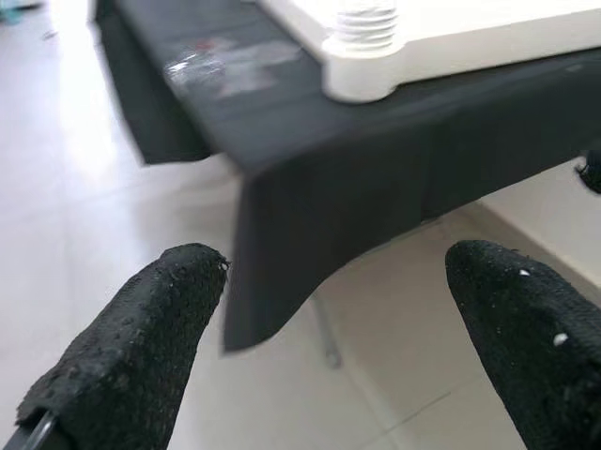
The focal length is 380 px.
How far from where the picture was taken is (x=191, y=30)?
0.459 metres

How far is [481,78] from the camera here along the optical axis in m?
0.324

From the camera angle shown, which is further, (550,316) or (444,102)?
(444,102)

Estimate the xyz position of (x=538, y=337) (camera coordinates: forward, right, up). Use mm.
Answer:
(67, 41, -20)

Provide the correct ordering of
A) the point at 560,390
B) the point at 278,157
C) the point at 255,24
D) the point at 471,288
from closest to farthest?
the point at 560,390
the point at 471,288
the point at 278,157
the point at 255,24

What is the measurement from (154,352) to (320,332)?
2.997ft

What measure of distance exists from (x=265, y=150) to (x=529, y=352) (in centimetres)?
22.8

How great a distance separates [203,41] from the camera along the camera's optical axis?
431 mm

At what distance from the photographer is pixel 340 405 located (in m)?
0.823

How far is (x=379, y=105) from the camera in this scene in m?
0.303

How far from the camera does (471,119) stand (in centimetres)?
31.1

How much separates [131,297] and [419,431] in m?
0.867

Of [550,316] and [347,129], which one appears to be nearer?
[550,316]

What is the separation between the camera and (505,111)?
32.0cm

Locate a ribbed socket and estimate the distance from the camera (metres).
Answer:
(363,21), 0.287 metres

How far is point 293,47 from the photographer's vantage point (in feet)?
1.298

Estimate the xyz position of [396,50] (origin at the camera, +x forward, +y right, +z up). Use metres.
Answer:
(0.295, 0.073, 0.135)
